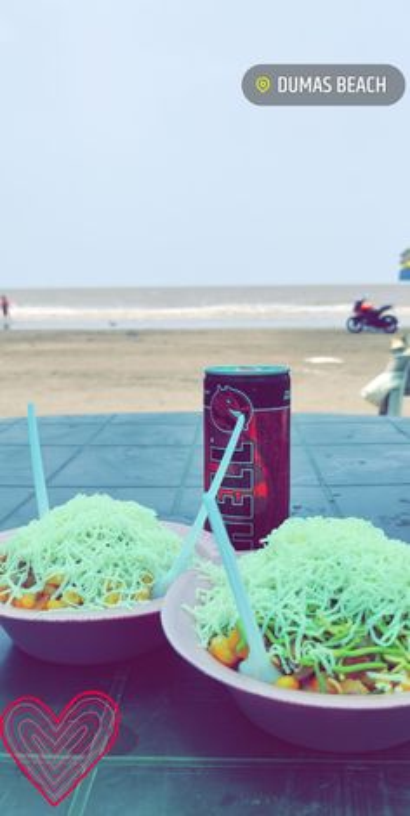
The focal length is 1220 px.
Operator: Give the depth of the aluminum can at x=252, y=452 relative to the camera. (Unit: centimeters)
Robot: Estimated at 76.9cm.
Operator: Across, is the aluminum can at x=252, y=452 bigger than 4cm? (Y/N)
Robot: Y.
